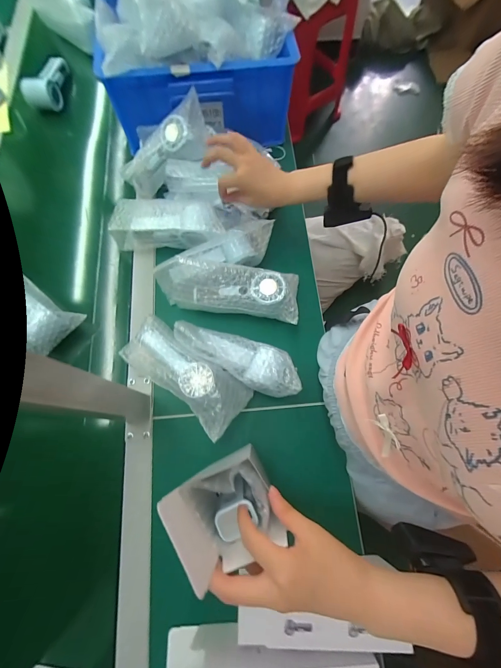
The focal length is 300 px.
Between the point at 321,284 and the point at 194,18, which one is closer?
the point at 194,18

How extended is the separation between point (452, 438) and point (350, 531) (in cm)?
33.0

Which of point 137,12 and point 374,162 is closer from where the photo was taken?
point 374,162

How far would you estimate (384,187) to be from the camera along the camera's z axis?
1.271ft

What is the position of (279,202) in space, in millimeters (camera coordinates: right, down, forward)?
(44, -199, 447)

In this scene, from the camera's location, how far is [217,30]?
19.72 inches

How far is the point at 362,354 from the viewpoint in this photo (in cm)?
33.4

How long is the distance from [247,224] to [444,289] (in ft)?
1.239

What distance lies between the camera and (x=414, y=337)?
0.680 ft

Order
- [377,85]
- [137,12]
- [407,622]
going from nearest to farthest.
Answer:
[407,622] → [137,12] → [377,85]

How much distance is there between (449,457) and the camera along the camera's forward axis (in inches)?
7.36

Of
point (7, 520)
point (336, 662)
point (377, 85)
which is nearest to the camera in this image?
point (336, 662)

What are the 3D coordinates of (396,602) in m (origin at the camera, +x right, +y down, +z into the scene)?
(0.112, 0.205, 0.226)

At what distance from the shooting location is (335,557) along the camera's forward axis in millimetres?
242

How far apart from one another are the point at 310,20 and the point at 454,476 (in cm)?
183.7

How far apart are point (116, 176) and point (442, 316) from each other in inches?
28.57

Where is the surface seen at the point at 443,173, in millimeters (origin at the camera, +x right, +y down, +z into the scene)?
(233, -194, 357)

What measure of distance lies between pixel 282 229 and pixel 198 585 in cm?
48.1

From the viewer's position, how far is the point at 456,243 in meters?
0.176

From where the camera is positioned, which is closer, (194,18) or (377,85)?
(194,18)

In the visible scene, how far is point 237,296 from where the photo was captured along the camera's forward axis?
483 millimetres

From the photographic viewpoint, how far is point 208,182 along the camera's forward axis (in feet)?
1.712

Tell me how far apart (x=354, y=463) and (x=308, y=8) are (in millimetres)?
1725
